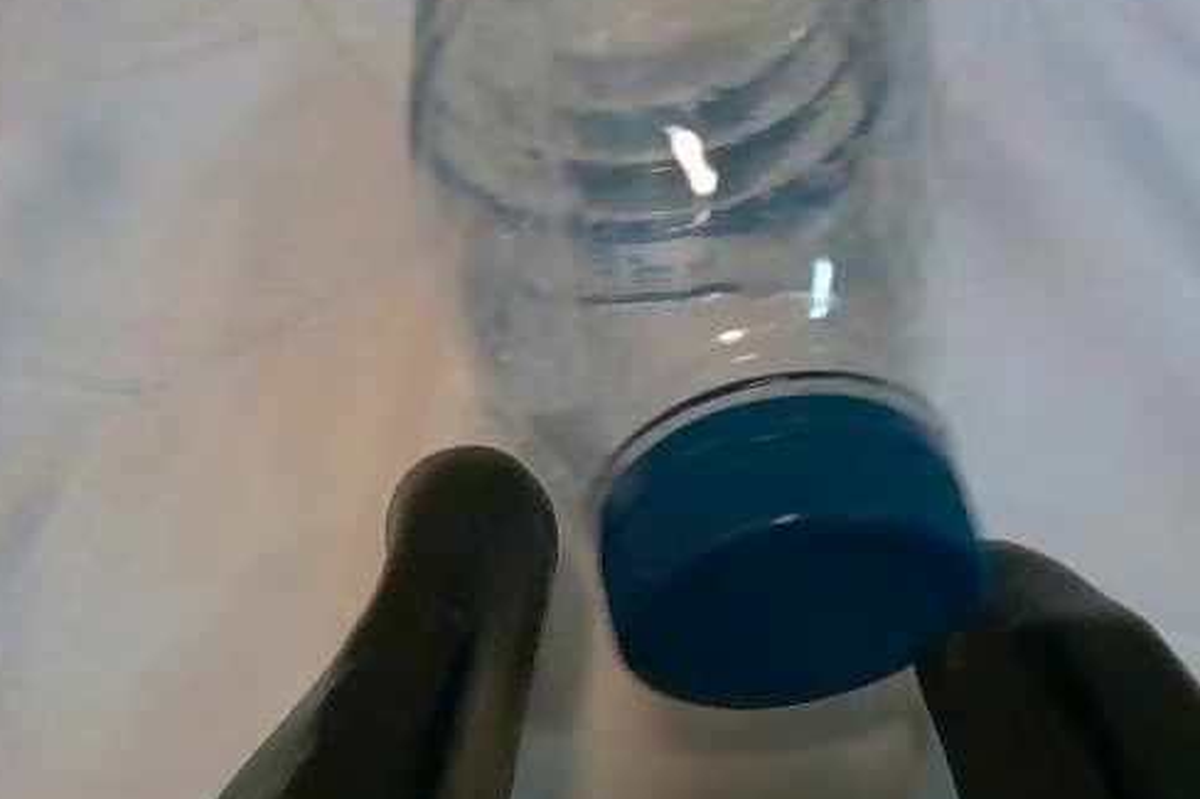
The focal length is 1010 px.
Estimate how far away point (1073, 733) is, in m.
0.071
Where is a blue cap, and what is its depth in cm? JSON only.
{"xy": [790, 547], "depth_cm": 7.4}
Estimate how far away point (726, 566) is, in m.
0.074
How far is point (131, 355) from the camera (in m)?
0.143
